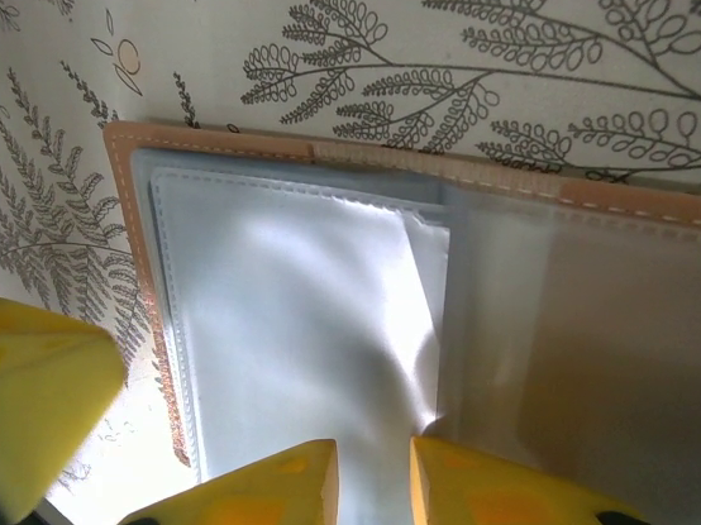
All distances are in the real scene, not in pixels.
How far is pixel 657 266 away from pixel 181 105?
0.096 m

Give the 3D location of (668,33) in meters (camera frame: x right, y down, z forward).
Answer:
(0.038, -0.027, 0.057)

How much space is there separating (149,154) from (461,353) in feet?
0.268

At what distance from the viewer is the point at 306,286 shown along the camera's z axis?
98mm

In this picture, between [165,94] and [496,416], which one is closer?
[496,416]

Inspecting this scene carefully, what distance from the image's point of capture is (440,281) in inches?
3.18

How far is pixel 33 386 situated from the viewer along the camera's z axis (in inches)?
4.20

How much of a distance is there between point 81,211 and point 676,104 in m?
0.149

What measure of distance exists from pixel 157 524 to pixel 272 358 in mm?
51

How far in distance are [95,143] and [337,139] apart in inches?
3.09

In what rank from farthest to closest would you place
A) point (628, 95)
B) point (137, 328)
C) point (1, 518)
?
point (137, 328), point (1, 518), point (628, 95)

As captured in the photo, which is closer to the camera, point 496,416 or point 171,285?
point 496,416

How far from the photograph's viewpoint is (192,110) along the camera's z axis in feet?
0.351

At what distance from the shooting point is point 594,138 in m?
0.065

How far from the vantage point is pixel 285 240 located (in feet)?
0.317

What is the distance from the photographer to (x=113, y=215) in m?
0.139

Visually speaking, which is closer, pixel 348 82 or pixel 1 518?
pixel 348 82

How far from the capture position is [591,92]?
0.209 feet

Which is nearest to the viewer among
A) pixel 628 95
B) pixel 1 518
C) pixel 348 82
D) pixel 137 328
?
pixel 628 95

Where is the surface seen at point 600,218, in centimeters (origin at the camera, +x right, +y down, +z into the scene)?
(3.4, -0.6, 6.6)

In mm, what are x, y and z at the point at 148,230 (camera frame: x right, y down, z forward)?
(-50, -8, 124)

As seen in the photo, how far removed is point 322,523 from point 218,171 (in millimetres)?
68

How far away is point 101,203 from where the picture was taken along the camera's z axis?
0.460 ft
